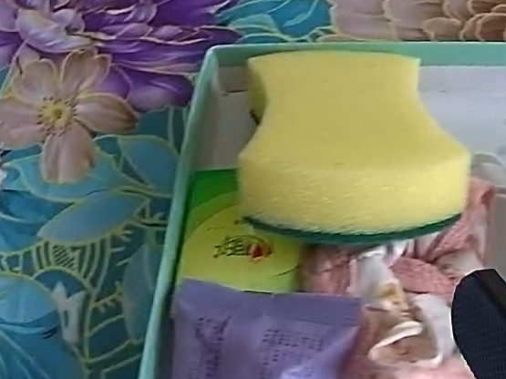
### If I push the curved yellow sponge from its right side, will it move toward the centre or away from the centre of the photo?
Toward the centre.

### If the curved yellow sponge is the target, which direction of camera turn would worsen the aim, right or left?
Left.

